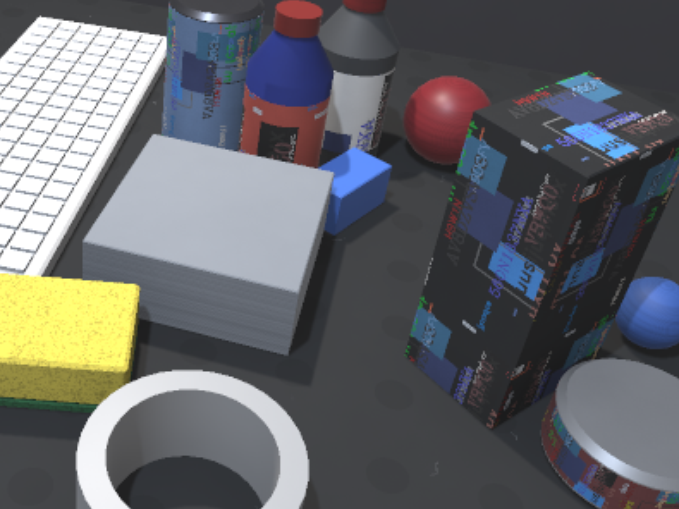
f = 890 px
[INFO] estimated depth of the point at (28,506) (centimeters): 40.6
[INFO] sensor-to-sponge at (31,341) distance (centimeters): 43.9
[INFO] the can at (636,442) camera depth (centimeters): 46.1
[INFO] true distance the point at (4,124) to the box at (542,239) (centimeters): 40.3
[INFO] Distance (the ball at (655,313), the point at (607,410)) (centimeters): 9.6
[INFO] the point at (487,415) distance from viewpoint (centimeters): 49.5
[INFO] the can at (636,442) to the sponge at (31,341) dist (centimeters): 30.0
